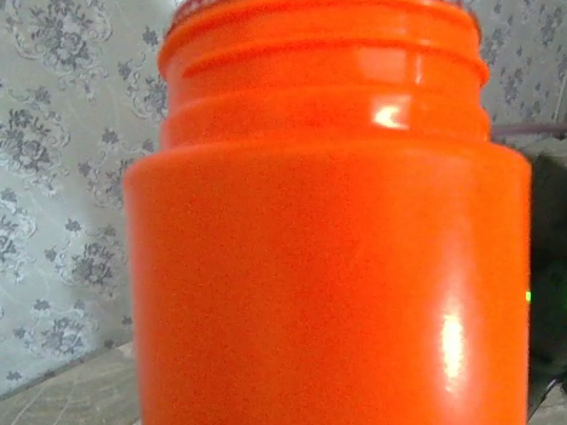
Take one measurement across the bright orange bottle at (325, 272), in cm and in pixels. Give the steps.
Physical span ≈ 4.9 cm
Endpoints: (130, 272), (528, 272)
Apparent span = 528 - 130 = 398 px
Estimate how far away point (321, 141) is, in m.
0.047
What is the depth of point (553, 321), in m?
0.222
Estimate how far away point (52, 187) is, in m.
0.391
